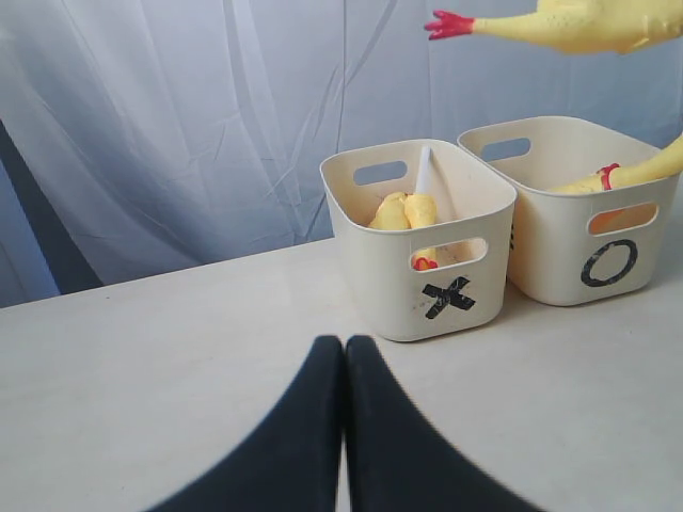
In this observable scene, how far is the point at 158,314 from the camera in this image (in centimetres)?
66.9

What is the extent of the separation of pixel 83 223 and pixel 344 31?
1.908 feet

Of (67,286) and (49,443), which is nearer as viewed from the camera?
(49,443)

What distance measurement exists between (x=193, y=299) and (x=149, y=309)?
0.180ft

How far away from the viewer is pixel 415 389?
507 mm

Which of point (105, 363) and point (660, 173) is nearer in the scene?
point (660, 173)

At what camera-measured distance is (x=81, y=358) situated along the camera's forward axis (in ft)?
1.989

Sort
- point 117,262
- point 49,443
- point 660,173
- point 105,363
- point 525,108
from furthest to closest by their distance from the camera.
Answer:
point 117,262 → point 525,108 → point 105,363 → point 660,173 → point 49,443

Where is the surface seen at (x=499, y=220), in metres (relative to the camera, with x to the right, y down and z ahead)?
(0.153, -0.011, 0.505)

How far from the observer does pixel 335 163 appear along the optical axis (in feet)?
2.251

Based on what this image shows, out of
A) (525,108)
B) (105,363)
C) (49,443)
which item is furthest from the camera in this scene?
(525,108)

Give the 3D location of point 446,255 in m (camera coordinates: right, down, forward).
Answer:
(0.137, 0.030, 0.677)

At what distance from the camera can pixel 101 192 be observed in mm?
928

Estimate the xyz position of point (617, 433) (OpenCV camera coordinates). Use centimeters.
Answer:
(23.1, 16.8, 44.3)

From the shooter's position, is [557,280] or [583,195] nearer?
[583,195]

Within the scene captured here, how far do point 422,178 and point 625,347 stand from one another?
1.054 ft

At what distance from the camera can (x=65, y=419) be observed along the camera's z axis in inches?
20.62

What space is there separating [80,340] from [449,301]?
1.438ft

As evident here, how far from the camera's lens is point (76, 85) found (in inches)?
31.63

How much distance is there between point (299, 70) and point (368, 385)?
768 millimetres

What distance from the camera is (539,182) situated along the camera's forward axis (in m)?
0.789

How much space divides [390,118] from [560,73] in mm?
302

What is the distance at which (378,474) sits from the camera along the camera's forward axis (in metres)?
0.066
